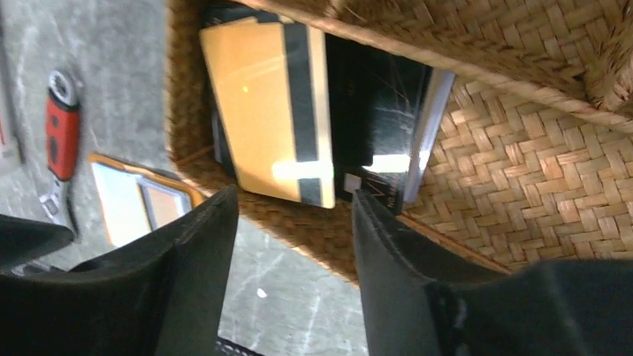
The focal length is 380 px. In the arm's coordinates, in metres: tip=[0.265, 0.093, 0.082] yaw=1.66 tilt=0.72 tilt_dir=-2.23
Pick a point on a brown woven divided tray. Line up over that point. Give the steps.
Brown woven divided tray: pixel (534, 14)
Spot straight below the gripper: (335, 164)
Gap right in the picture ≈ 0.064 m
Gap up in the picture ≈ 0.065 m
Picture right, in the arm's axes = (cos(yaw), sin(yaw)) = (cos(1.66), sin(1.66)) = (-0.089, 0.996)
Picture up, in the arm's axes = (-sin(yaw), cos(yaw)) = (-0.996, -0.089)
Move = gap right × picture right + gap up × picture up = 0.064 × (-0.089, 0.996) + 0.065 × (-0.996, -0.089) = (-0.070, 0.058) m
Target = tip + move = (0.265, 0.093) + (-0.070, 0.058) = (0.195, 0.151) m
Length of the move = √((-0.070)² + 0.058²) = 0.091 m
Lined up before moving (within 0.02 m)? 0.091 ≥ 0.02, so no
